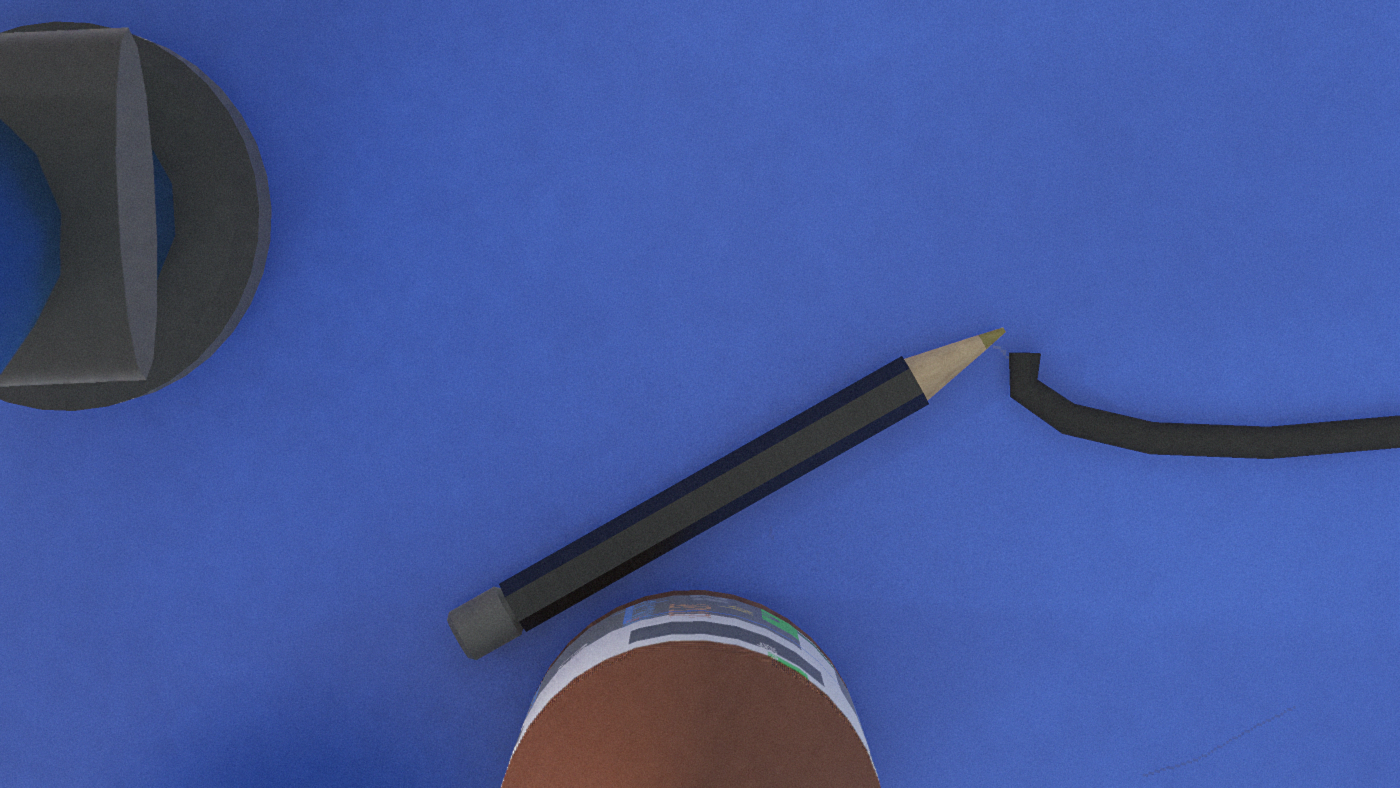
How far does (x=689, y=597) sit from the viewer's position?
0.947 meters

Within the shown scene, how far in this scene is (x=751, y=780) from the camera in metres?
0.795

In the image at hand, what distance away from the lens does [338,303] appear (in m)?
0.966

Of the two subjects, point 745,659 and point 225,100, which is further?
point 225,100

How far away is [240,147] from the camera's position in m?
0.933

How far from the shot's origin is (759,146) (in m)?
0.965

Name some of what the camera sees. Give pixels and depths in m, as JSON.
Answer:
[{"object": "pencil", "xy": [709, 496], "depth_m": 0.958}]

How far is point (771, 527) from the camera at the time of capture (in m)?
0.967

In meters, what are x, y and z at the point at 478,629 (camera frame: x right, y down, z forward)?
(-0.040, 0.043, 0.958)

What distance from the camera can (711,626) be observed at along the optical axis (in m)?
0.878

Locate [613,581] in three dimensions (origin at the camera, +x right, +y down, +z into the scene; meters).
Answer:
(-0.016, 0.034, 0.962)

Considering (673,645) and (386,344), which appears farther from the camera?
(386,344)

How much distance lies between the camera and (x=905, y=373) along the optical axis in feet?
3.139

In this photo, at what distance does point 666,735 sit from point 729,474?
0.159 m

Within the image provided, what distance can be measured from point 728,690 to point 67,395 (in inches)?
6.74

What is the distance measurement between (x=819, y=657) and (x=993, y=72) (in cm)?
11.6

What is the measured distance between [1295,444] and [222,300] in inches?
7.78

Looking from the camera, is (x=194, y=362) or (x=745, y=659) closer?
(x=745, y=659)
